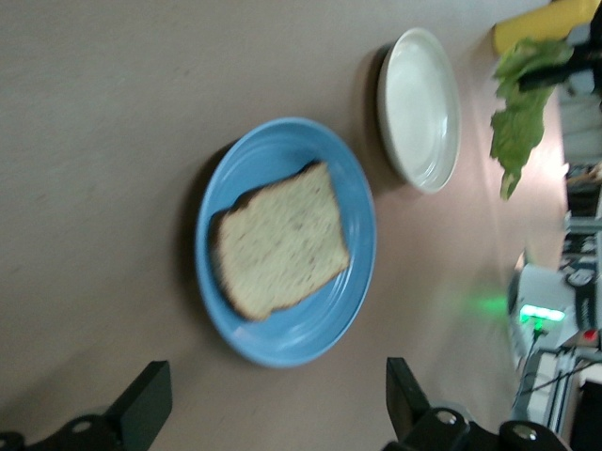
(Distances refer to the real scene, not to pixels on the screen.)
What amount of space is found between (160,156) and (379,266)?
286 mm

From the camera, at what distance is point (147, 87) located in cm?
23.6

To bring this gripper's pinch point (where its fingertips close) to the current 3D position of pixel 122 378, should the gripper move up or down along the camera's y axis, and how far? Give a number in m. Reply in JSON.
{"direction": "down", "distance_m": 0.031}

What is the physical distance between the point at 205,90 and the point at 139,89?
4.9 centimetres

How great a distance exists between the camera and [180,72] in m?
0.252

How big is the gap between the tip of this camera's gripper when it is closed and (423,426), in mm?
77

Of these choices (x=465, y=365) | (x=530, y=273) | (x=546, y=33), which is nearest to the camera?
(x=465, y=365)

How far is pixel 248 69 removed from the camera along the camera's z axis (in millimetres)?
295

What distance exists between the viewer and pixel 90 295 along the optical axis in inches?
8.37

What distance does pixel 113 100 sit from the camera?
221 millimetres

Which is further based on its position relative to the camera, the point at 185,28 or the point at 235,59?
the point at 235,59

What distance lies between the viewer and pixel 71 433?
3.94 inches

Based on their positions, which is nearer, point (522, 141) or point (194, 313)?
point (194, 313)

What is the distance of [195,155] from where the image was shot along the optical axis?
261 millimetres

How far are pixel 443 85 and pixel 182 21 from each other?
40.3 centimetres

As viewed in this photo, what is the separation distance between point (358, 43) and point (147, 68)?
255mm

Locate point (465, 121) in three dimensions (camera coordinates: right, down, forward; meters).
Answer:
(0.281, -0.188, 0.632)

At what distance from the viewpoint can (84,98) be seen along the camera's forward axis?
21.0 cm

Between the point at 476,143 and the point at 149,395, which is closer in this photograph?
the point at 149,395

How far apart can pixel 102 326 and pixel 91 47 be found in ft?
0.544

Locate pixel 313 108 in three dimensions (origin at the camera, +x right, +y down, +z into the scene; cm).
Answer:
(0.9, -11.7, 35.1)

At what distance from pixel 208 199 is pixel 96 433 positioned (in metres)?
0.166

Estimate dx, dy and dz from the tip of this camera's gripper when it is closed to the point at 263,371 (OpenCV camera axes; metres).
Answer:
(-0.024, 0.059, 0.144)

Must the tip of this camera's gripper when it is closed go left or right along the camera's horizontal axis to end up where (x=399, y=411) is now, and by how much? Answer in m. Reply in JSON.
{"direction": "right", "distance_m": 0.044}

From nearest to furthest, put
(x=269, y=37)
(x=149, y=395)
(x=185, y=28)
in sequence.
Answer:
(x=149, y=395)
(x=185, y=28)
(x=269, y=37)

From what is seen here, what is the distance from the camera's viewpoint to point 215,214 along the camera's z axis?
0.261m

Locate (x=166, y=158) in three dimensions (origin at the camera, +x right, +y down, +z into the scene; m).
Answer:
(-0.093, -0.048, 0.246)
